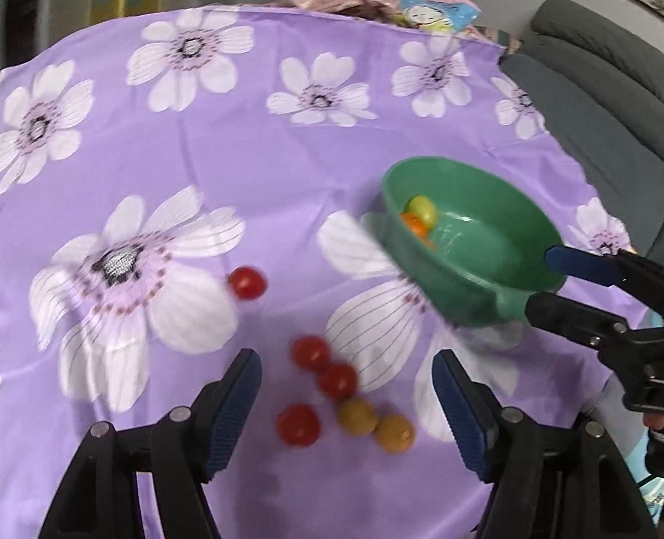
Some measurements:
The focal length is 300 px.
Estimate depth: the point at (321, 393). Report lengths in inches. Depth: 8 in.
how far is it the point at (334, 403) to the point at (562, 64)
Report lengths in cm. I'd say 113 cm.
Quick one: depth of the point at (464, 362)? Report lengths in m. That's 0.20 m.
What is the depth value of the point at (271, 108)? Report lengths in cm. That's 52 cm.
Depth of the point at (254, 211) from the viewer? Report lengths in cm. About 28 cm.
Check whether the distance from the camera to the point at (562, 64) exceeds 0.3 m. yes
